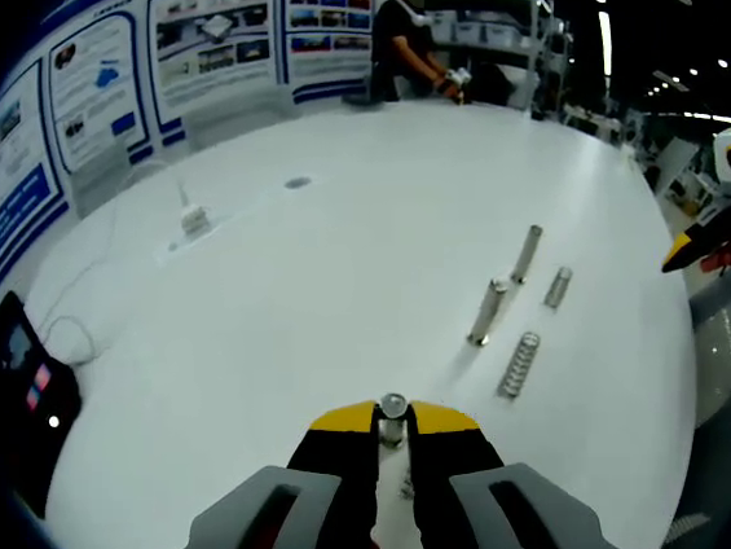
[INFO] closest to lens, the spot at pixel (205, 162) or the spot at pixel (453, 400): spot at pixel (453, 400)
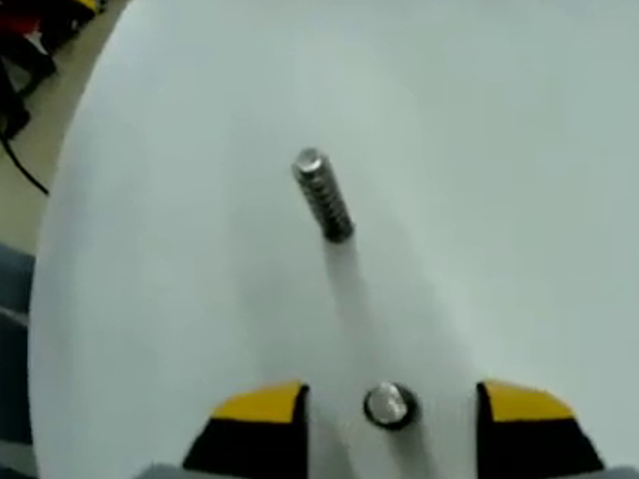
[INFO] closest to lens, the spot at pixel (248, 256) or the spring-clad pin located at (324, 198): spring-clad pin located at (324, 198)
